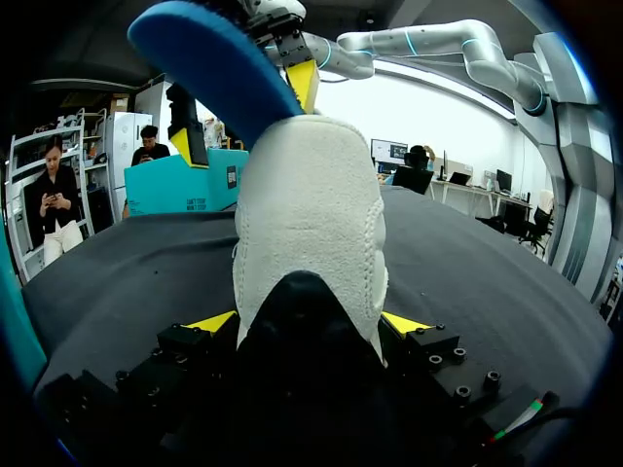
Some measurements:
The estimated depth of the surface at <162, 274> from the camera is 0.18 metres.
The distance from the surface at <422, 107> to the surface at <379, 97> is 0.79 metres.
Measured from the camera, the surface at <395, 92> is 2.50 metres away.
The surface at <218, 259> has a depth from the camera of 0.22 metres.
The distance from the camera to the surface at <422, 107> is 2.53 metres.
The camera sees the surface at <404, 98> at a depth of 2.52 metres.
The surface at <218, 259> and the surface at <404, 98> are 3.65 metres apart.
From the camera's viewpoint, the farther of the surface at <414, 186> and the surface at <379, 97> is the surface at <379, 97>.
